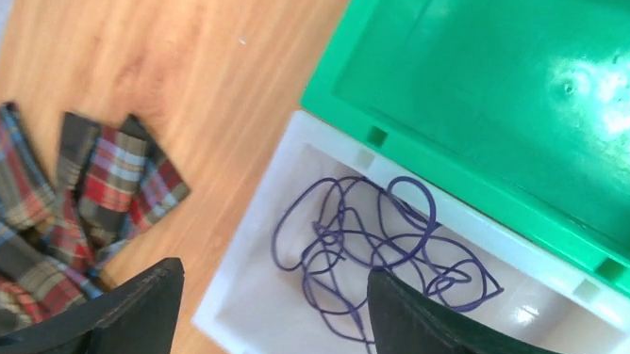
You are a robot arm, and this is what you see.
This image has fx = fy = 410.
Q: After going 3 centimetres forward, am I still short of the white bin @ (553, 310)? Reply YES or NO.
A: NO.
Q: How far do I shift left or right to line up with the white bin in cm?
A: I'd say 14.4 centimetres right.
